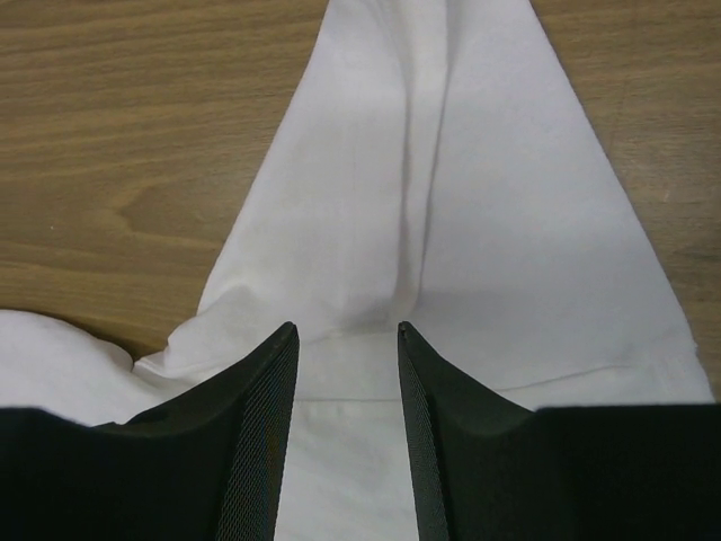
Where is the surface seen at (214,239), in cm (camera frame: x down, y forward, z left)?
(-1.5, 20.5, 6.9)

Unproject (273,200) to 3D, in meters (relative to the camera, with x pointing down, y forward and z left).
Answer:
(-0.032, 0.192, 0.039)

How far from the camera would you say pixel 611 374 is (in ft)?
0.547

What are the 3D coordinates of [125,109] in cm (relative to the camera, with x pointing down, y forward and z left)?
(-7.6, 20.4, 11.1)

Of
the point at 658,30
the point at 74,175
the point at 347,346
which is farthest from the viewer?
the point at 74,175

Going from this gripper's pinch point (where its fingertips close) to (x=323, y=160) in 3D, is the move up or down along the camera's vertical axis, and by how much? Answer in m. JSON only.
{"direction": "up", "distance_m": 0.066}

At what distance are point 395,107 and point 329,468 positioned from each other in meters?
0.165

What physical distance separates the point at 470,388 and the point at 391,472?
0.131 meters

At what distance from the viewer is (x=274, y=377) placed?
10.6 cm

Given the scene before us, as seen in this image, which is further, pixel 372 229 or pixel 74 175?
pixel 74 175

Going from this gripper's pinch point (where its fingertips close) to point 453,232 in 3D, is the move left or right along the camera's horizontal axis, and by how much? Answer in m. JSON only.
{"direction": "right", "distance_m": 0.041}

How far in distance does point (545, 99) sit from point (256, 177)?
0.118 meters

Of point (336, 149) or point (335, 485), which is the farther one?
point (335, 485)

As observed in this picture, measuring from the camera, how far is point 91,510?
0.142 feet

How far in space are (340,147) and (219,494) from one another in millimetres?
140

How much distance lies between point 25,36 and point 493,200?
0.234 m

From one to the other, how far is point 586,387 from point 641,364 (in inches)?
0.83

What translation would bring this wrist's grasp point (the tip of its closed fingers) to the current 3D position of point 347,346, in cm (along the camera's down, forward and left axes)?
(1.3, 4.7, 0.1)

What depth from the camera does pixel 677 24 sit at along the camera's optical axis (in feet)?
0.459

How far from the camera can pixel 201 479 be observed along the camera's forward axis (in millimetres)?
61

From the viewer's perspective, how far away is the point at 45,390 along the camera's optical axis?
255mm

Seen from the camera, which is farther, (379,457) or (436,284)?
(379,457)

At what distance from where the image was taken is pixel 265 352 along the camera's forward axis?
115mm

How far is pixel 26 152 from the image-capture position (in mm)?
227

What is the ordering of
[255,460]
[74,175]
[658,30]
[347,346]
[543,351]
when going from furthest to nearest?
[74,175]
[347,346]
[543,351]
[658,30]
[255,460]

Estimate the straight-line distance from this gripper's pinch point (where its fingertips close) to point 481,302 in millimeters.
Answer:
60

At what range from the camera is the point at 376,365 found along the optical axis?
19.4 cm
